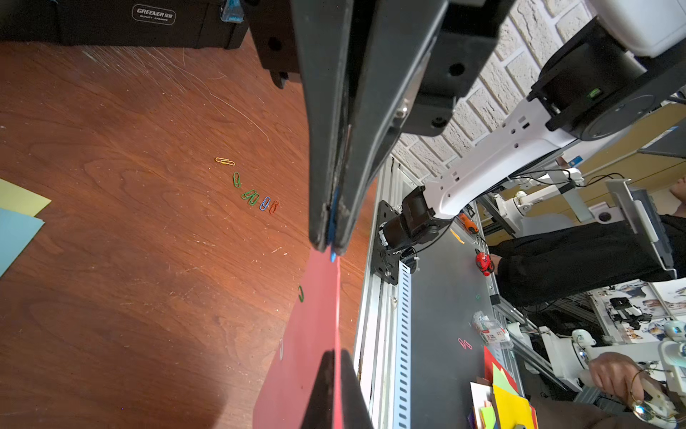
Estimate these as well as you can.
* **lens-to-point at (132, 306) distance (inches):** 9.3
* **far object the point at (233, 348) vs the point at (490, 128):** point at (490, 128)
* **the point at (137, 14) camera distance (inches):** 12.4
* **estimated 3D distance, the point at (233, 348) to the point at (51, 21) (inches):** 15.6
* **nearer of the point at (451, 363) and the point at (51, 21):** point at (51, 21)
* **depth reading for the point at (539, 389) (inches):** 27.8
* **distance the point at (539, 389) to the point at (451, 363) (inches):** 18.0
